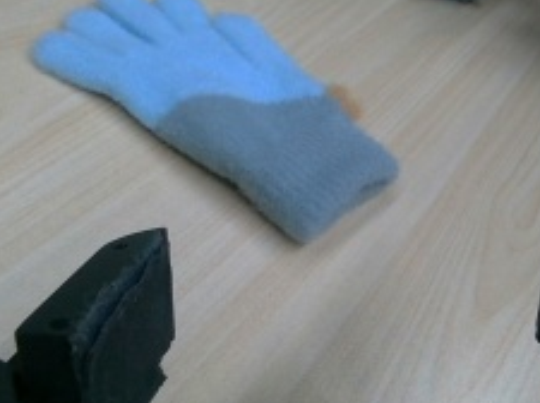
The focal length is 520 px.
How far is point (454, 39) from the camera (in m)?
0.285
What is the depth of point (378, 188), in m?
0.198
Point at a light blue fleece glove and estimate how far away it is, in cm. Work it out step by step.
Location: (190, 65)
Endpoints: (92, 7), (373, 196)
Apparent span = √((373 - 92)² + (196 - 7)²) = 339 px
Actual span ≈ 13.2 cm
Distance = focal length × actual span / apparent span = 520 × 13.2 / 339 = 20.2 cm
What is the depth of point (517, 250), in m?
0.201
